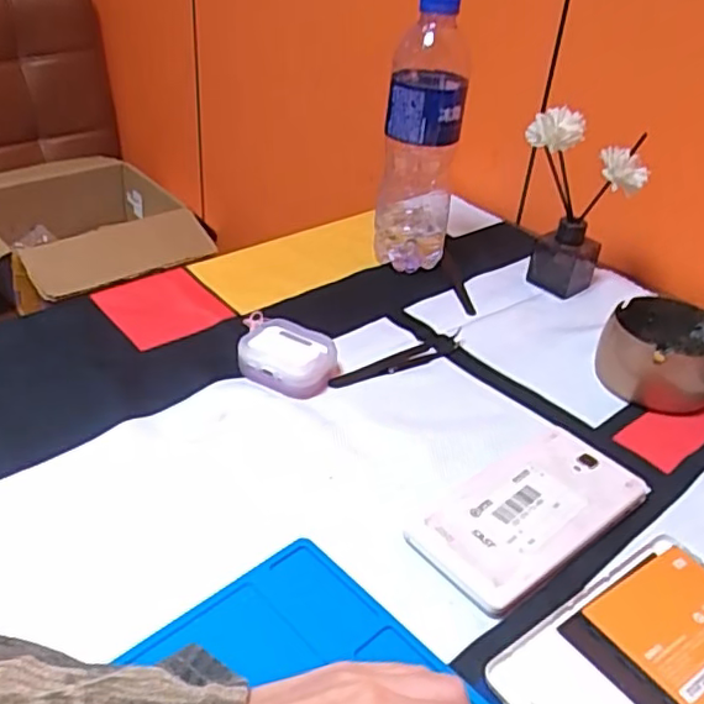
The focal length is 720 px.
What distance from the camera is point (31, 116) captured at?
1.269 metres

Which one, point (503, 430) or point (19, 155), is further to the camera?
point (19, 155)

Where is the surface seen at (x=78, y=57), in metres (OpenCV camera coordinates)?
(-0.485, -0.522, 1.272)

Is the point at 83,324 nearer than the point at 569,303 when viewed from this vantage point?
Yes

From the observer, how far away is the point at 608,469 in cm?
44.6

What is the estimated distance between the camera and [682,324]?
0.560 meters

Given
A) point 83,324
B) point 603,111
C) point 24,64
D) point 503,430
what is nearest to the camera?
point 503,430

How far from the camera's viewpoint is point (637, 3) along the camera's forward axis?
2.289 feet

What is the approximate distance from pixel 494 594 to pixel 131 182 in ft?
3.689

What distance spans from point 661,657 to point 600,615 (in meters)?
0.032

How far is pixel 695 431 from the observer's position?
502 mm

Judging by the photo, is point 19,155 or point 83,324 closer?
point 83,324

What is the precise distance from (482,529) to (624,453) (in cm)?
13.4

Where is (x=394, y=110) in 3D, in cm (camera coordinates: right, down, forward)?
(3.4, -19.6, 58.4)

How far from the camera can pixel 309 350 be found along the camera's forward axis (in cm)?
50.4

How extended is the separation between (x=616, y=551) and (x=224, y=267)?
40.3 cm

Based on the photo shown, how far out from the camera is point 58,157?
130.5 cm

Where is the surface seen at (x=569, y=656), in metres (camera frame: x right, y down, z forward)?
(0.105, 0.147, 0.350)

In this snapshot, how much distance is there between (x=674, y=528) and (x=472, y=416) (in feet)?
0.461

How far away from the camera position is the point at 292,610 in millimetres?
363

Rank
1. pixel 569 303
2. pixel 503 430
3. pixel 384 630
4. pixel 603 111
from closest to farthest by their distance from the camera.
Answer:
pixel 384 630
pixel 503 430
pixel 569 303
pixel 603 111

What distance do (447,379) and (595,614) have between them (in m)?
0.208

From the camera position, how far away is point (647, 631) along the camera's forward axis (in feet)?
1.181
